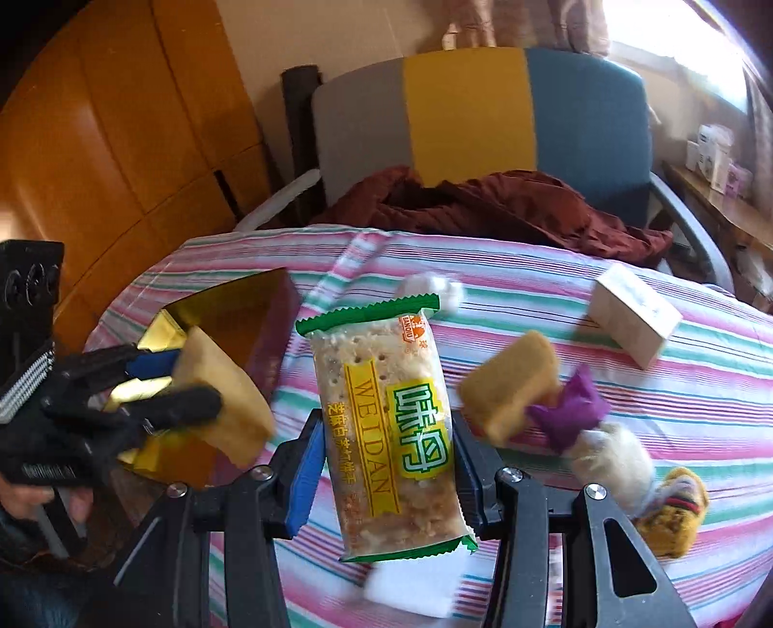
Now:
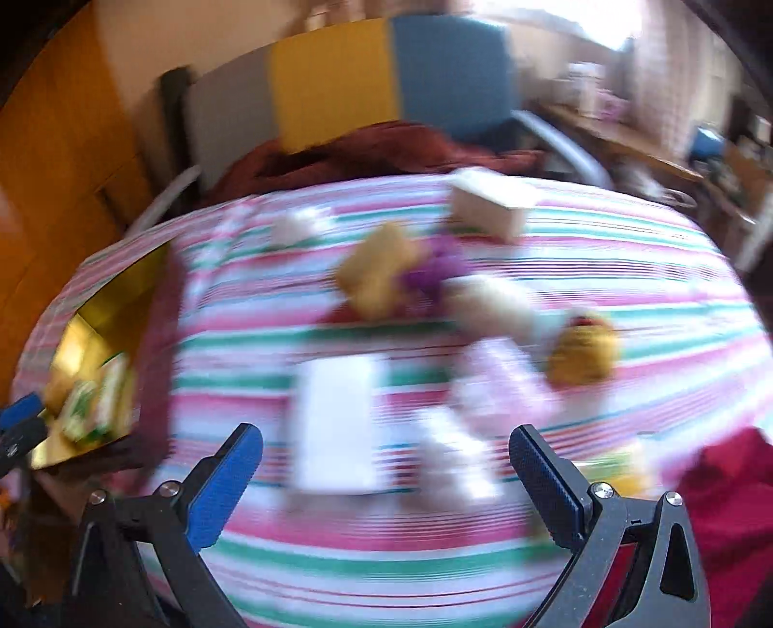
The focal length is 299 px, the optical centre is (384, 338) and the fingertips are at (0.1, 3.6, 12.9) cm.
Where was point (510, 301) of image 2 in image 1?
[637, 471]
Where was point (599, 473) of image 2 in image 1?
out of view
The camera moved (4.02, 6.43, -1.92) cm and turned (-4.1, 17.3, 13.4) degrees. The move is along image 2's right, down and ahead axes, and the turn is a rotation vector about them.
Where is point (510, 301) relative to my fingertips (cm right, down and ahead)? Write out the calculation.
In image 1: (637, 471)
Lens distortion: too large to triangulate
Depth by eye ≈ 19.6 cm
Right of the camera ≈ 8.9 cm
Down from the camera ≈ -2.6 cm
Offset = (right, down, depth) - fingertips = (8.9, -2.6, 19.6) - (0.1, 3.6, 12.9) = (8.8, -6.2, 6.7) cm
Between the fingers? no
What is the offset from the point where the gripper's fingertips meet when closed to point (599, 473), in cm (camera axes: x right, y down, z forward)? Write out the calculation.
In image 1: out of view, so can't triangulate
Depth by eye ≈ 13.6 cm
Right of the camera ≈ 13.5 cm
Down from the camera ≈ 8.4 cm
Offset = (right, down, depth) - fingertips = (13.5, 8.4, 13.6) - (0.1, 3.6, 12.9) = (13.4, 4.8, 0.7) cm
Between the fingers? no
